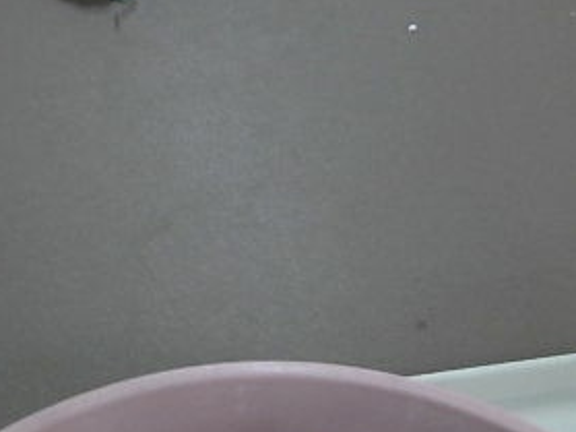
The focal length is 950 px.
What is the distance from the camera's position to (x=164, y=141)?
336 mm

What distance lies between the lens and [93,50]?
354mm

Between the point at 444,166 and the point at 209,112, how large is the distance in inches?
3.33

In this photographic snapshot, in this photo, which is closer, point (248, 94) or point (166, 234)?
point (166, 234)

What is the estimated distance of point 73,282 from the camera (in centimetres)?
30.3

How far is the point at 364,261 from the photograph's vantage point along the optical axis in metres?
0.32

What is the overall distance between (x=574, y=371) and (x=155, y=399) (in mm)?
155

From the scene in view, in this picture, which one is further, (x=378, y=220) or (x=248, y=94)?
(x=248, y=94)

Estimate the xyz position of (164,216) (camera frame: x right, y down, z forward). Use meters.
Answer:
(-0.042, 0.000, 0.320)

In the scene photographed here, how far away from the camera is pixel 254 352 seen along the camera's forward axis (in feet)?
0.97

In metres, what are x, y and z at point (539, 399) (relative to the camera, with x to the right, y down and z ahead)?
(0.077, 0.056, 0.295)

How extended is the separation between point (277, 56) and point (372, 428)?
18.9 centimetres

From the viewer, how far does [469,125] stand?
0.35m

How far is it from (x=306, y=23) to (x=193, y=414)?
0.678 ft

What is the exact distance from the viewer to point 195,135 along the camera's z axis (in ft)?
1.11

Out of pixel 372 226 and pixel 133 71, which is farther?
pixel 133 71

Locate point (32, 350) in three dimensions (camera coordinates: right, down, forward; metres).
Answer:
(-0.079, 0.041, 0.289)

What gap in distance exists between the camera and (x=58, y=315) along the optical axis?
0.972 feet

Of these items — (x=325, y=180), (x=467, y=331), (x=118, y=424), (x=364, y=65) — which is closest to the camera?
(x=118, y=424)

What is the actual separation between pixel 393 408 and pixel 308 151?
0.501ft

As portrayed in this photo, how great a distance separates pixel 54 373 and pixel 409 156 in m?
0.14

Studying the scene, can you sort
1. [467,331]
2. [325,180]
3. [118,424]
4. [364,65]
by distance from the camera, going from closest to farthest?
[118,424], [467,331], [325,180], [364,65]

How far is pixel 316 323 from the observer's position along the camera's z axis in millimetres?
304
